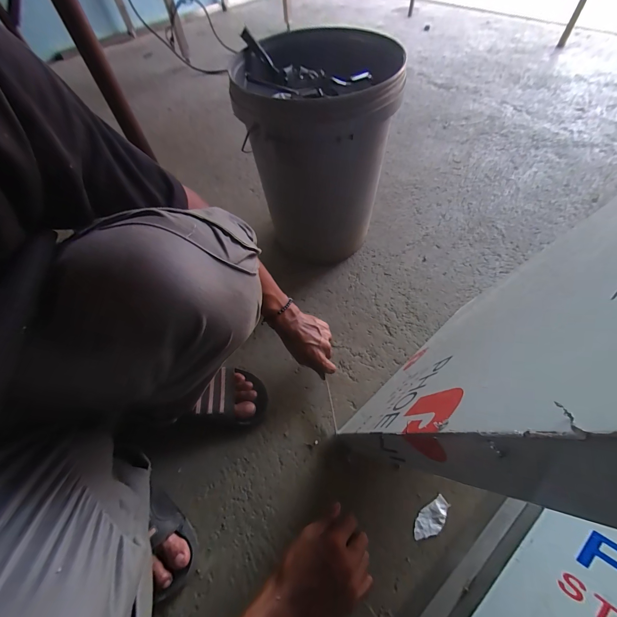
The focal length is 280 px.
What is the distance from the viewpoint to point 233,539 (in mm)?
455

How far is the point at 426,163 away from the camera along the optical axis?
0.94 m

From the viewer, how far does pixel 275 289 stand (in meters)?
0.48

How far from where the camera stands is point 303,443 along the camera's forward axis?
1.718ft

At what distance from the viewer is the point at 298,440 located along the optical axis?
52.7 centimetres

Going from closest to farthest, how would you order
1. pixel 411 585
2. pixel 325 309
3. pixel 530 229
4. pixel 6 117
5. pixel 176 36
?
pixel 6 117 → pixel 411 585 → pixel 325 309 → pixel 530 229 → pixel 176 36

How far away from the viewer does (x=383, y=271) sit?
72.4 cm

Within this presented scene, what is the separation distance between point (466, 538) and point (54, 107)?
69.1cm

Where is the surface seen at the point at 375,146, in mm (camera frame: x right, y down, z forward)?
(122, -294, 513)

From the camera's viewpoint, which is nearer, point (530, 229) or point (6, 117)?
point (6, 117)

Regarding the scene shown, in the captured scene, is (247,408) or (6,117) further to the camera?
(247,408)

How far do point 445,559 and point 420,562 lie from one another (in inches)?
1.53

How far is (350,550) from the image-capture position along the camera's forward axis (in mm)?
339

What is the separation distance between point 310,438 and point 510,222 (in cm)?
78.0

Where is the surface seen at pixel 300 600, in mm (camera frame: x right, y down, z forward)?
(-9, 313, 302)

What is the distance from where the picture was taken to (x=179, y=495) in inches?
19.34

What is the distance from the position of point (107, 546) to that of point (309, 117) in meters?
0.52

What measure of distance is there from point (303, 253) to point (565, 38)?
177.5cm

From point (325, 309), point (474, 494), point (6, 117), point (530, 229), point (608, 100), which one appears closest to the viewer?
point (6, 117)

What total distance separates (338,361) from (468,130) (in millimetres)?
1019

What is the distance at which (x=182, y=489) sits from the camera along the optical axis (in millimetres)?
495

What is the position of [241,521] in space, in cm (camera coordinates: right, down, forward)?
(-11.2, 35.3, 46.8)

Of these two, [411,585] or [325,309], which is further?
[325,309]
